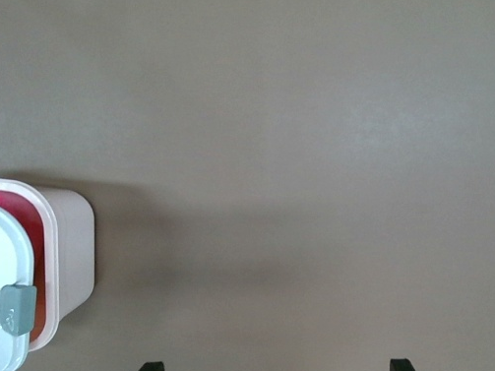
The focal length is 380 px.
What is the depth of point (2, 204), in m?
0.478
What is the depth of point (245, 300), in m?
0.644
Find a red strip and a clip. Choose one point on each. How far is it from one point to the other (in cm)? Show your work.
Red strip: pixel (30, 227), depth: about 48.2 cm
Clip: pixel (16, 309), depth: about 45.9 cm
Offset in the image plane: about 10.0 cm
Depth offset = 48.2 - 45.9 = 2.3 cm
Total distance = sqrt(offset in the image plane^2 + depth offset^2) = sqrt(10.0^2 + 2.3^2) = 10.3 cm
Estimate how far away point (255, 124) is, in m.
0.593
